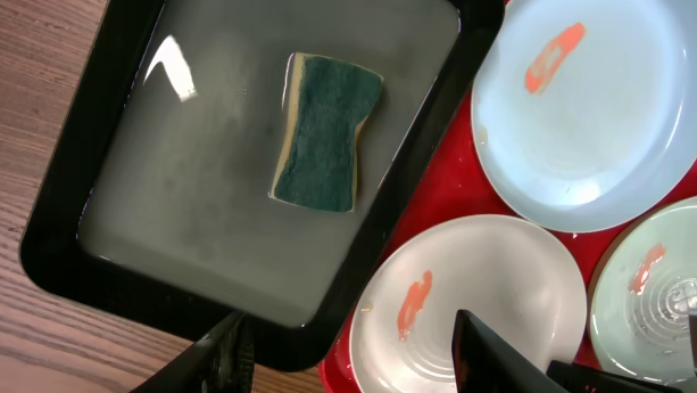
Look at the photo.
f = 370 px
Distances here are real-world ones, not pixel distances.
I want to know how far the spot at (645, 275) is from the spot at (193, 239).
35.1 cm
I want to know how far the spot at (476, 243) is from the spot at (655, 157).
15.3 cm
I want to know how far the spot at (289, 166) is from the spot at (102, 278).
14.0 cm
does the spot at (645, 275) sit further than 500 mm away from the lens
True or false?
False
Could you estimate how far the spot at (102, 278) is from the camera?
23.4 cm
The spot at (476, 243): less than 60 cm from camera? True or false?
True
